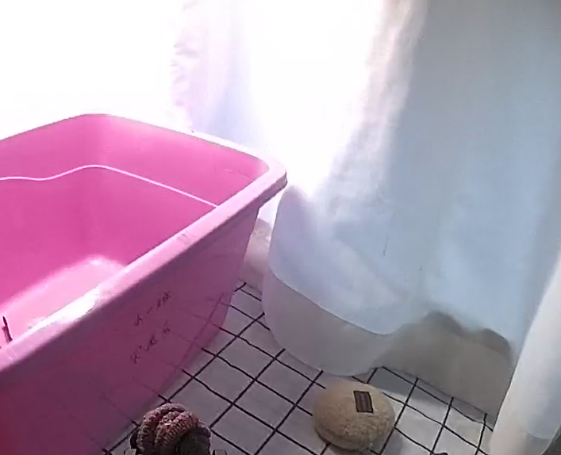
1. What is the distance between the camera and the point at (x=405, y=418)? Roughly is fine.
Roughly 457mm
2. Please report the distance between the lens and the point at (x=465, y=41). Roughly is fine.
Roughly 344mm
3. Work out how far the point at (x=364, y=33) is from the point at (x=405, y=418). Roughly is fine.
Roughly 356mm
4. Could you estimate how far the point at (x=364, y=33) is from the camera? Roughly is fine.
Roughly 355mm
